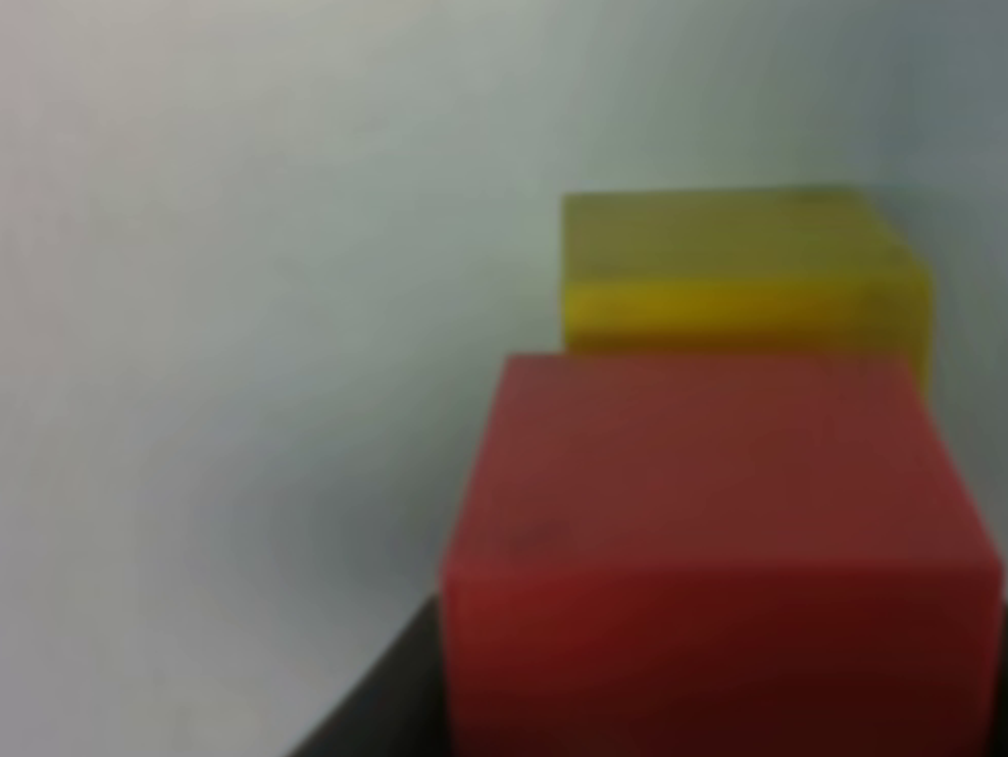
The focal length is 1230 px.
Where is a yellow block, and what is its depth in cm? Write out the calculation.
Position in the image: (739, 270)
Edges: (563, 258), (931, 289)
Apparent span = √((931 - 563)² + (289 - 258)²) = 369 px
True span ≈ 4.2 cm
Depth = focal length × true span / apparent span = 1230 × 4.2 / 369 = 14.0 cm
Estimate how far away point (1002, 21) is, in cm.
16.5
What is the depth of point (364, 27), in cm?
15.8
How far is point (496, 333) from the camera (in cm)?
17.3
